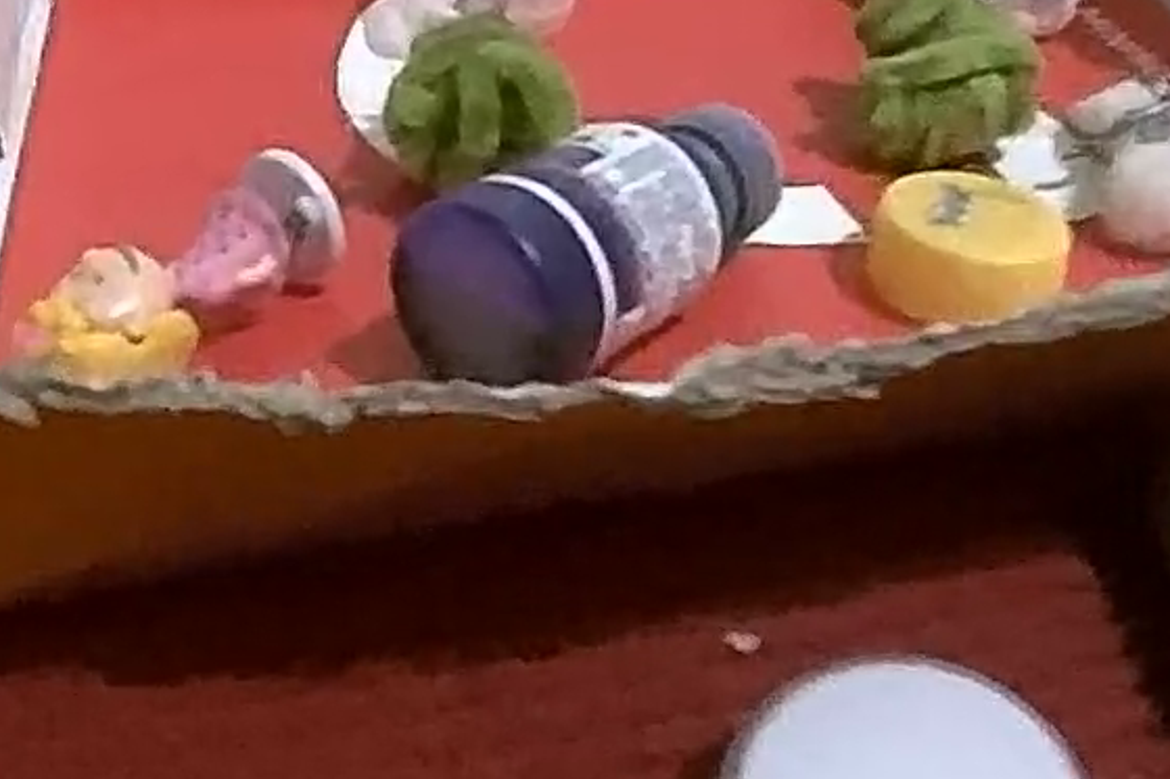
Prompt: Which side of the image would the yellow lid at 966,241 move toward on its way to the purple bottle at 594,241, the left or the right?
(a) right
(b) left
Response: b

Prompt: Is the 0.014m finger gap too small to fit the purple bottle at 594,241?
(a) Yes
(b) No
Response: a

Prompt: In the wrist camera image, does the small figurine at 124,316 need to be moved right or left to be at the yellow lid at 966,241?
(a) right
(b) left
Response: a

